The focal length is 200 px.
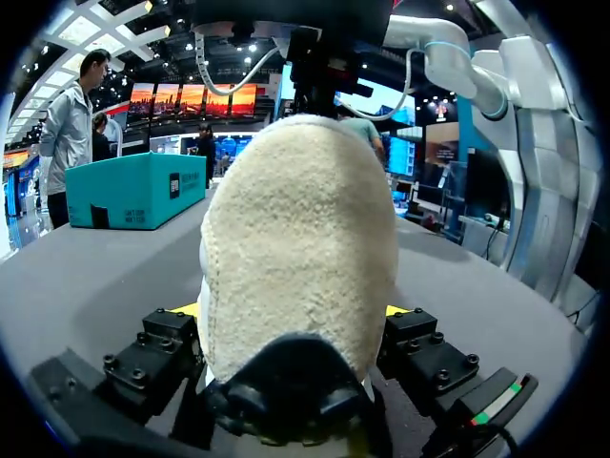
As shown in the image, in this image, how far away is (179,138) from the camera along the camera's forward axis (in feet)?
14.059

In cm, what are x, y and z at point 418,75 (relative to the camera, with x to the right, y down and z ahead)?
(254.7, -324.1, 277.5)

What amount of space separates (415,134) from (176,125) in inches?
233.44

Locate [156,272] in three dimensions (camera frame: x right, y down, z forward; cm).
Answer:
(-15.9, 4.9, 18.1)

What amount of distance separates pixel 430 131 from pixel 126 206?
193.98 inches

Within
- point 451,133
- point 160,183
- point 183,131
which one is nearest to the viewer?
point 160,183

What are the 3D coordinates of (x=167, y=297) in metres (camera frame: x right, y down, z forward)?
(-0.119, 0.062, 0.147)

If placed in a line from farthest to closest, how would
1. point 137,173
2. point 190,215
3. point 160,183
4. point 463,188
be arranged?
point 463,188
point 190,215
point 160,183
point 137,173

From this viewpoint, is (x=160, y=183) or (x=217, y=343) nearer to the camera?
(x=217, y=343)

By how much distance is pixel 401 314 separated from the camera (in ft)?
0.246

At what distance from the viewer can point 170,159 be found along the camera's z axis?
13.36 inches

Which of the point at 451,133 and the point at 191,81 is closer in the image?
the point at 451,133

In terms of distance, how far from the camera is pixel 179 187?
40.5 centimetres

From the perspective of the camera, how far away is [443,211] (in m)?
2.592

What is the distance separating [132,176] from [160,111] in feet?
19.525

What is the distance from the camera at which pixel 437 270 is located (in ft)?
0.760

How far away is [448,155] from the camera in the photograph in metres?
3.017

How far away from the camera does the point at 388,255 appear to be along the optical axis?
5.8 cm

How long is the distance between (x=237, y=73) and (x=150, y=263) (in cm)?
570.8

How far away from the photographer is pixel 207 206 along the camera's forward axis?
51.2cm

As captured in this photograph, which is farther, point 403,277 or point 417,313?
point 403,277

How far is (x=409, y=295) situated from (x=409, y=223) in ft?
1.205

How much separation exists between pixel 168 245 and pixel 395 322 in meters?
0.293
